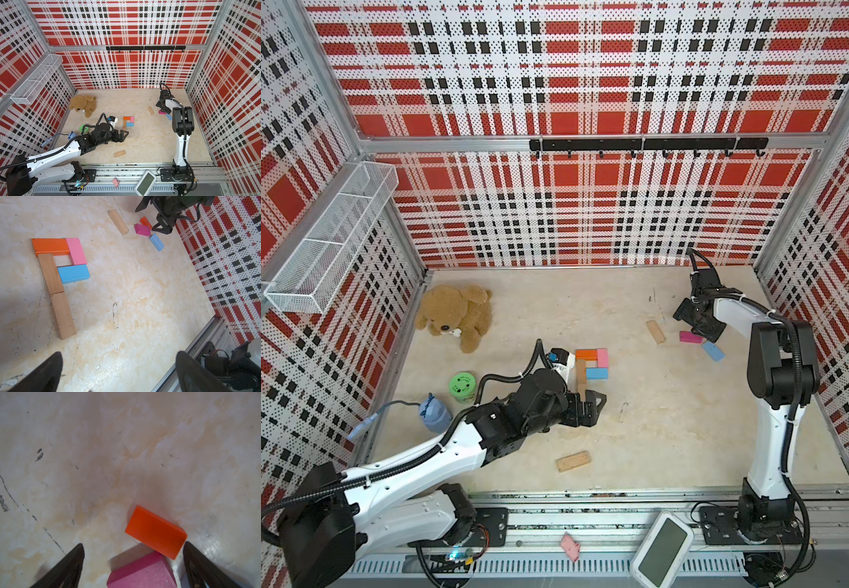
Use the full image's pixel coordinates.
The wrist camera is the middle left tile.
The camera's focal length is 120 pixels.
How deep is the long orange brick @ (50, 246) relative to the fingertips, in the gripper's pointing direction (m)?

about 0.177 m

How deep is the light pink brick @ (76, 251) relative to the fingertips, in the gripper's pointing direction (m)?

about 0.200 m

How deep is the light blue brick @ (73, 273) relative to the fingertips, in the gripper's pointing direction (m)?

about 0.162 m

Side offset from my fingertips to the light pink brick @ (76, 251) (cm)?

left 9.1 cm

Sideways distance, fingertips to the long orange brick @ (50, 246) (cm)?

left 13.3 cm

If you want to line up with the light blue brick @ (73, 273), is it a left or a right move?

left

